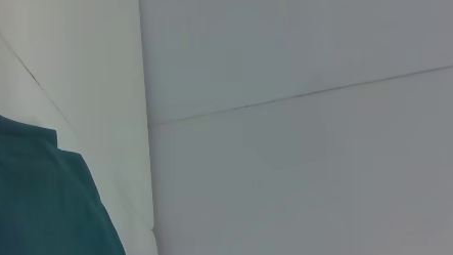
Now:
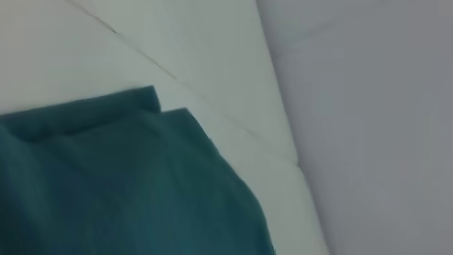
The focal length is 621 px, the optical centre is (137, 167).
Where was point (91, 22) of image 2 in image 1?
[18, 63]
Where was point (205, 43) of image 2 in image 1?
[100, 106]
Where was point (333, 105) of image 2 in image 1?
[192, 187]
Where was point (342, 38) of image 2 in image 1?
[210, 132]
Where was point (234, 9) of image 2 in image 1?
[127, 84]
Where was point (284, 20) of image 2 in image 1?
[166, 105]
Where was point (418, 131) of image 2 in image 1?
[255, 224]
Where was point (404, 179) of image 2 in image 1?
out of view
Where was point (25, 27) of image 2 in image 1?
out of view
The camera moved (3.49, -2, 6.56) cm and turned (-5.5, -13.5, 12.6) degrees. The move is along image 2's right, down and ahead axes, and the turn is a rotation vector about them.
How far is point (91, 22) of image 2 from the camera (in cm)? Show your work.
Same point in image 1: (18, 63)
Lens distortion: small
With the camera's turn undone = (18, 63) rotated by (5.5, 13.5, -12.6) degrees = (138, 16)
Shift in x = 138 − 91 = 47 px
Pixels from centre = 138 − 137 = 1 px
Depth = (focal length × move right − pixels from centre × move ahead) / shift = (621 × 3.49 − 1 × 6.56) / 47 = (2167.29 − 6.56) / 47 = 2160.73 / 47 = 46.0 cm
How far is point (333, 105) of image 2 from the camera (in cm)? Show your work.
Same point in image 1: (192, 187)
Lens distortion: small
With the camera's turn undone = (192, 187) rotated by (5.5, 13.5, -12.6) degrees = (341, 97)
Shift in x = 341 − 333 = 8 px, too small to triangulate
Depth ≈ 87.1 cm
